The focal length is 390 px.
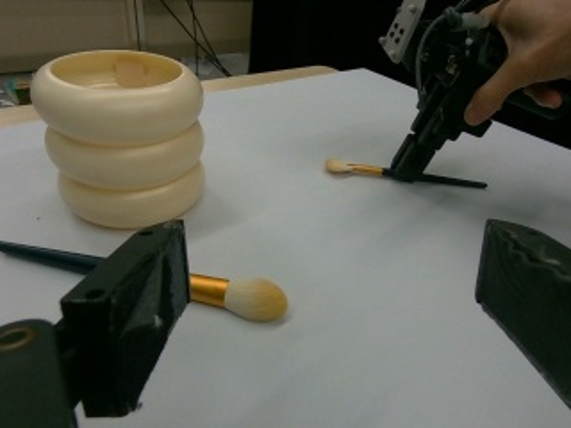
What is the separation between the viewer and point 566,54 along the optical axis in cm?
24.4

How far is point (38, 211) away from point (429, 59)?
0.31m

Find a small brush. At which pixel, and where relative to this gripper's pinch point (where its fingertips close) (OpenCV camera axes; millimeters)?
(352, 166), offset (50, -52, 261)

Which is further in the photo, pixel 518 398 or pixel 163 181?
pixel 163 181

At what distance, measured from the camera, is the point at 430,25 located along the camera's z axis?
280 millimetres

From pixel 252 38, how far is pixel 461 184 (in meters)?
1.33

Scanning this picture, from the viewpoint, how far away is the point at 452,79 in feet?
0.96

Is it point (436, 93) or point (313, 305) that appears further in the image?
point (436, 93)

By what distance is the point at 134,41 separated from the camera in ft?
4.84

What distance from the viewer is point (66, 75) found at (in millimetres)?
256

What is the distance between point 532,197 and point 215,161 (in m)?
0.32

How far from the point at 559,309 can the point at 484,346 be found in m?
0.18

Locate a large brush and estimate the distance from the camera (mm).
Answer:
[232, 295], 220 mm

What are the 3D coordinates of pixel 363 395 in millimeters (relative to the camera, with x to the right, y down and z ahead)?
(39, 91, 192)

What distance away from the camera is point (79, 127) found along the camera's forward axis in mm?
225

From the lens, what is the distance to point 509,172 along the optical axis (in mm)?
415

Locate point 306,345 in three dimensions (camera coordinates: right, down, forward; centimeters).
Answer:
(1.2, 7.2, 21.3)

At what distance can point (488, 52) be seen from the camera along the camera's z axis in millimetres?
274

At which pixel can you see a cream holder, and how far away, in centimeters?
(122, 134), 22.8 centimeters

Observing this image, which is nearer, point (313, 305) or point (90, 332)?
point (90, 332)
